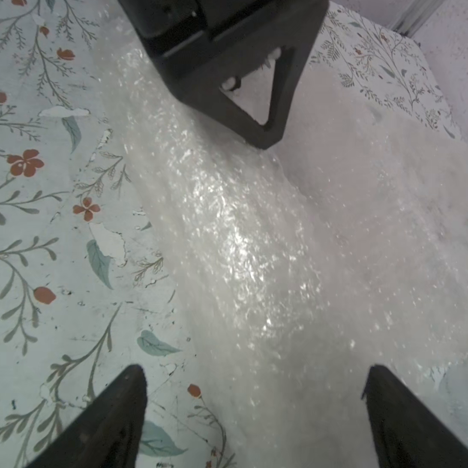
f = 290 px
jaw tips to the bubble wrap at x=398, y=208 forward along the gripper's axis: 24.2 cm.
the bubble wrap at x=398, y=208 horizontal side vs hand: Right.
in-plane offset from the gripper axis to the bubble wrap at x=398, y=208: Right 16.2 cm and down 4.9 cm.
